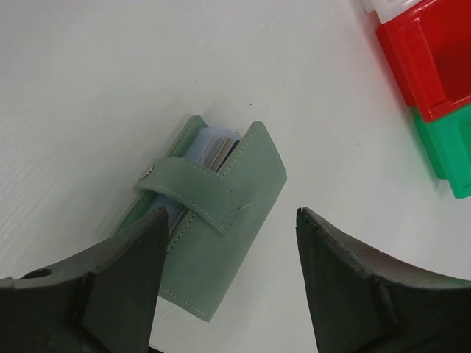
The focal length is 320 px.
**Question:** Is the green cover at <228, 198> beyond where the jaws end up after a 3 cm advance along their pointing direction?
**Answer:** no

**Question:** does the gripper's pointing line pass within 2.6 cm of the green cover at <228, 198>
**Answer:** yes

